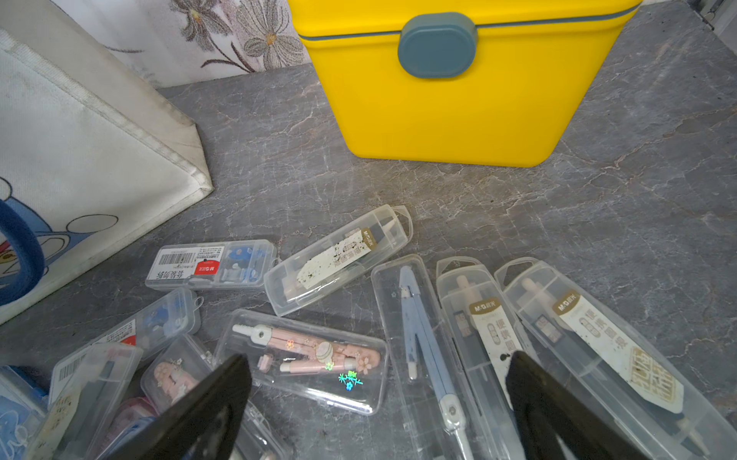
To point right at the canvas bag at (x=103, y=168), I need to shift 25.0 cm to the left and 2.4 cm up.
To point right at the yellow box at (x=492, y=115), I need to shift 9.1 cm to the right and 6.8 cm up.
